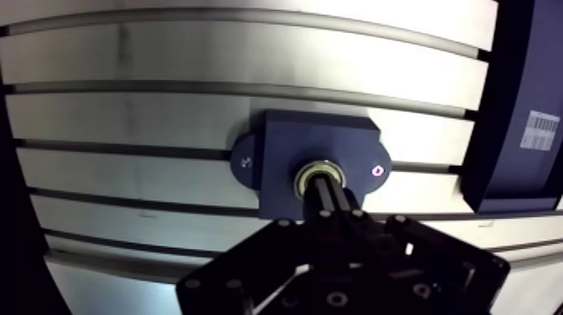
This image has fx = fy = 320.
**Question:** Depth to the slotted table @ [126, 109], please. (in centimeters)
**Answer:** 21.4 centimetres

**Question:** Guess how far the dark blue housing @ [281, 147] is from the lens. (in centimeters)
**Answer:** 20.4 centimetres

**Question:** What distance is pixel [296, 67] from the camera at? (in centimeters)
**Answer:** 20.4 centimetres

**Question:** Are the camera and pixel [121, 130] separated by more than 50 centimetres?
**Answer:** nope

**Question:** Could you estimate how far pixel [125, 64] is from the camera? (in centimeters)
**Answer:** 19.9 centimetres

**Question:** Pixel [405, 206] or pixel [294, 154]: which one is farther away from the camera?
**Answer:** pixel [405, 206]

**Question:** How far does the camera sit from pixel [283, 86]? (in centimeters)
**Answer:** 21.6 centimetres

